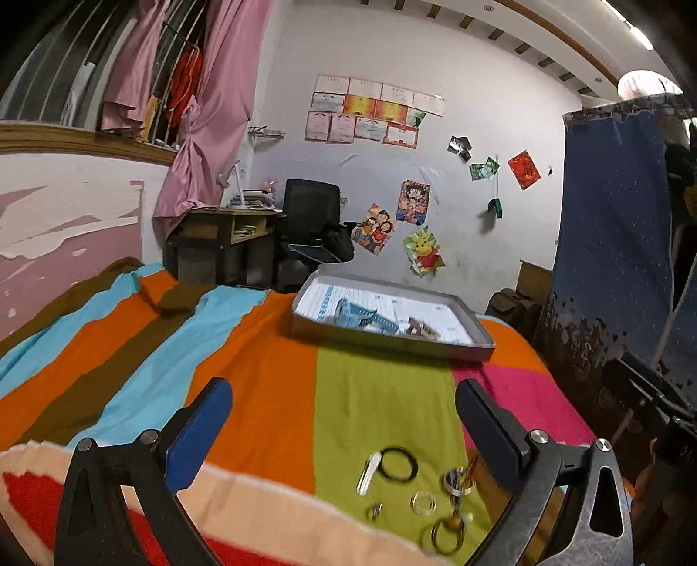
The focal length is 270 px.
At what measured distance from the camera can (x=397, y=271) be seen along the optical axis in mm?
2259

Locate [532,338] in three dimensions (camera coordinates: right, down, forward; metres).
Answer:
(1.029, 0.189, 1.195)

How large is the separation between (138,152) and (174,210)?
0.324 metres

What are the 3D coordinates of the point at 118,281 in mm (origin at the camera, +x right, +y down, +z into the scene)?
(-763, -76, 667)

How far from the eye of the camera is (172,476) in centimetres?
5.5

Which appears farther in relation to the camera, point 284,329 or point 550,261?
point 550,261

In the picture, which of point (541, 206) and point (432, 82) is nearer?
point (432, 82)

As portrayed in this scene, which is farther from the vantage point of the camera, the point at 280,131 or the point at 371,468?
the point at 280,131

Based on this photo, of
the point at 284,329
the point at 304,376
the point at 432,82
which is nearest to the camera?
the point at 304,376

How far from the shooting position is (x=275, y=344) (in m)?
0.393

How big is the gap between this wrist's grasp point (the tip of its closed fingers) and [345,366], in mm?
255

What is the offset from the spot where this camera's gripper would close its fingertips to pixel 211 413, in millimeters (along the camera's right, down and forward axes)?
(-49, 6, -45)

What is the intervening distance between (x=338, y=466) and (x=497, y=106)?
292.5 centimetres

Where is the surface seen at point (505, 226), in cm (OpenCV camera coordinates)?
(149.8, -71.4, 210.0)

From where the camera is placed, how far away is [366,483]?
260mm

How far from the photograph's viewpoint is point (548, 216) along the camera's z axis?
80.21 inches

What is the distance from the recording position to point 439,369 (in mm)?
399

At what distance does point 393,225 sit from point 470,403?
2188mm

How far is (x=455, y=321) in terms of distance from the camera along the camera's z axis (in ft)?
1.768

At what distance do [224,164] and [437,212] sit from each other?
66.43 inches

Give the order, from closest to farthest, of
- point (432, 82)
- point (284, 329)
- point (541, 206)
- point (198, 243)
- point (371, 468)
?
point (371, 468) < point (284, 329) < point (198, 243) < point (432, 82) < point (541, 206)

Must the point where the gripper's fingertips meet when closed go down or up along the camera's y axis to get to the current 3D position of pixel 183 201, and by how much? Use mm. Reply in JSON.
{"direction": "up", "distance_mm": 489}

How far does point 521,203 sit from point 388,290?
2308mm

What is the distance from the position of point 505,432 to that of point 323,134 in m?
2.338

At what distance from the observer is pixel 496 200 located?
1904mm

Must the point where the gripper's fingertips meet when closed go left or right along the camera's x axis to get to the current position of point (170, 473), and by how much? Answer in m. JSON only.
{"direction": "left", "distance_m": 0.050}

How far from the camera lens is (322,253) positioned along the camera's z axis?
5.520 feet
